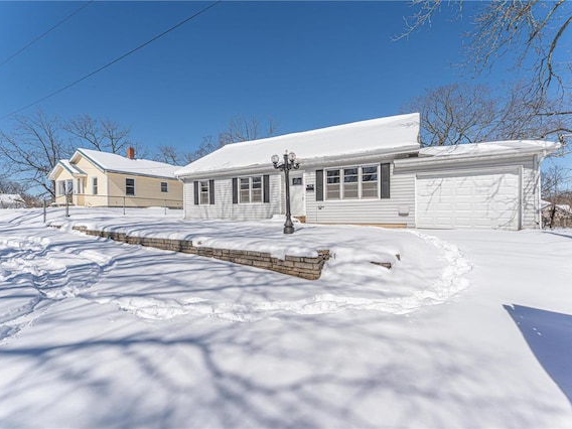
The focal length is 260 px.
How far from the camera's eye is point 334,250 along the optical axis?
456cm

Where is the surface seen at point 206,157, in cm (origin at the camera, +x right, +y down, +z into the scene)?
(-484, -346, 1556)

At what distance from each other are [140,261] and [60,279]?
1.28 metres

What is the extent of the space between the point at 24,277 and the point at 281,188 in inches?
340

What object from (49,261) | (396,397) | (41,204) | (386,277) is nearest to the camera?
(396,397)

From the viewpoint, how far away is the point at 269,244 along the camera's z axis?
16.0 feet

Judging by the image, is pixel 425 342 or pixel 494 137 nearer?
pixel 425 342

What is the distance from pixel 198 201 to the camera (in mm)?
13686

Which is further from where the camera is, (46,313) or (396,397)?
(46,313)

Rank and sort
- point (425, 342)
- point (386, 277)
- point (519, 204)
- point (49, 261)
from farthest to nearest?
1. point (519, 204)
2. point (49, 261)
3. point (386, 277)
4. point (425, 342)

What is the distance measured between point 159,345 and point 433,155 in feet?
31.9

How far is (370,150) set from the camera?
951 centimetres

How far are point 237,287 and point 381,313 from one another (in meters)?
2.00

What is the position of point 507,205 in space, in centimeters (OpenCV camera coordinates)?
(702, -27, 832)

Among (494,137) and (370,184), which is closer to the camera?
(370,184)

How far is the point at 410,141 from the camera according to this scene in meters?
9.29

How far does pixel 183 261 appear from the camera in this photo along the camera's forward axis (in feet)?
16.8

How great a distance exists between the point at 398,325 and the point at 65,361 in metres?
3.06

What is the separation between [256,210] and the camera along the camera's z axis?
39.5ft

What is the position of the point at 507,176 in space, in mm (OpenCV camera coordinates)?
(7017, -1198, 8314)

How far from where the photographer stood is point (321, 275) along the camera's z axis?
4.33m

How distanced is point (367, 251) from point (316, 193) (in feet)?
21.2

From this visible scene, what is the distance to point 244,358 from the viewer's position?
84.5 inches
